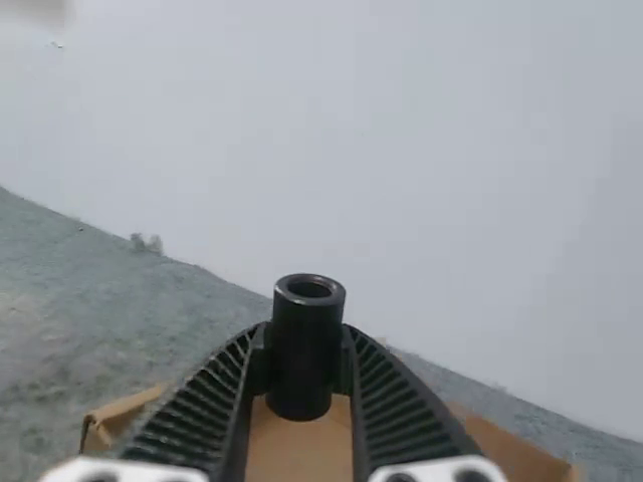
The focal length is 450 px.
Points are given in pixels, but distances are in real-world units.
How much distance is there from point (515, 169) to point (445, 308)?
0.126 metres

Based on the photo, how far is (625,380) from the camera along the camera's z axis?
339mm

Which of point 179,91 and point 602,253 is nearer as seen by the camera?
point 602,253

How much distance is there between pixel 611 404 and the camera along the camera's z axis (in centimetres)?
34.3

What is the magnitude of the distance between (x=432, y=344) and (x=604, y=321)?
13.0cm

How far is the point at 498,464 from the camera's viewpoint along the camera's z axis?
0.227 metres

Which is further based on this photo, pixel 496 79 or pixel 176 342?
pixel 496 79

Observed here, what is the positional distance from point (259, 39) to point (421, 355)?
0.318m

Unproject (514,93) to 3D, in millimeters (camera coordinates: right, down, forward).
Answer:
(143, -115, 353)

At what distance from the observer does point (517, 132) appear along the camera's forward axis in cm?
35.5

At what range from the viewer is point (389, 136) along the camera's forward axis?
387mm

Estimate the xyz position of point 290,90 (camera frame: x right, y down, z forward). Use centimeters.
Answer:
(-3.7, -13.7, 41.0)

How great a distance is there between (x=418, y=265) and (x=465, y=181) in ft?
0.262

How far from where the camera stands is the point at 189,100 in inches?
17.41

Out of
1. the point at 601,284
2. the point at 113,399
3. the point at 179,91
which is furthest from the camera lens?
the point at 179,91

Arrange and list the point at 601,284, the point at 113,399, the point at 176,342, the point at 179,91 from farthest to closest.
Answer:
1. the point at 179,91
2. the point at 601,284
3. the point at 176,342
4. the point at 113,399

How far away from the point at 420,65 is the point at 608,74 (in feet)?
0.452

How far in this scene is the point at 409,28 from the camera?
0.374m

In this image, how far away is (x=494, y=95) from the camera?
0.358 meters

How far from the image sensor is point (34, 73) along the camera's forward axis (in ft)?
1.637

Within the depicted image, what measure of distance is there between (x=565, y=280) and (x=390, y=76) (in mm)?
216

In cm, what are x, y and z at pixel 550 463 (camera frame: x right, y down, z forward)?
(10.3, 10.5, 21.4)
